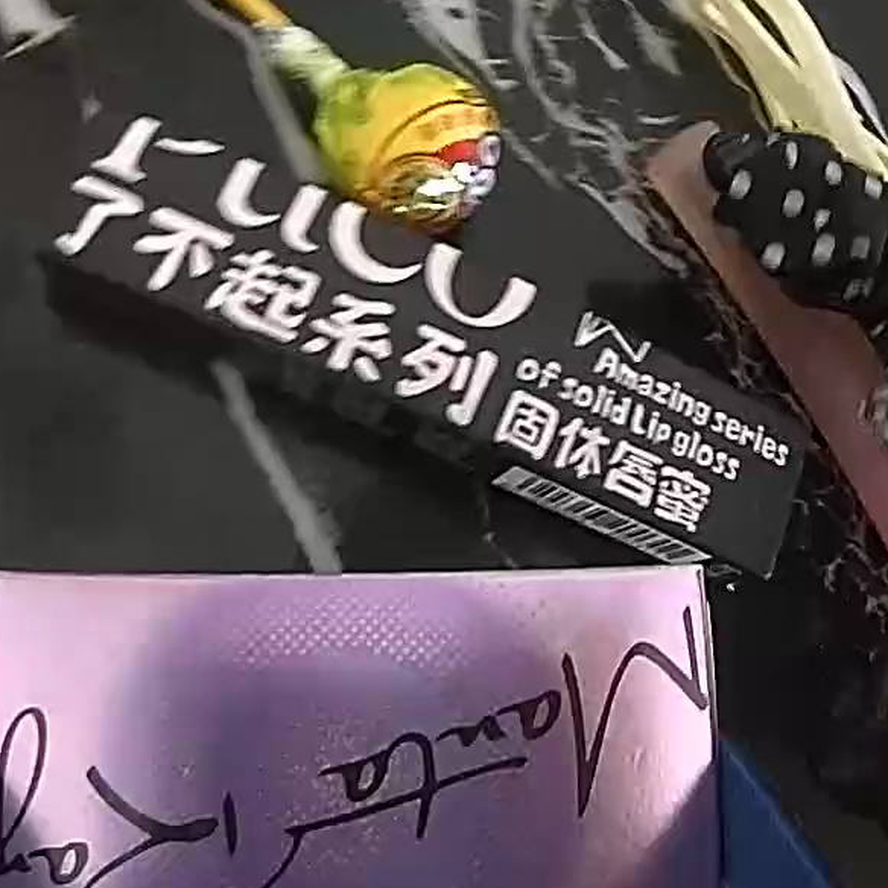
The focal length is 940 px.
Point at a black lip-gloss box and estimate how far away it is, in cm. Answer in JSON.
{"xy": [431, 342], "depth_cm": 12.5}
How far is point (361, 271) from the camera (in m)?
0.127
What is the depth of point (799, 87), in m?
0.151
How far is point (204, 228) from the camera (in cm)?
12.6
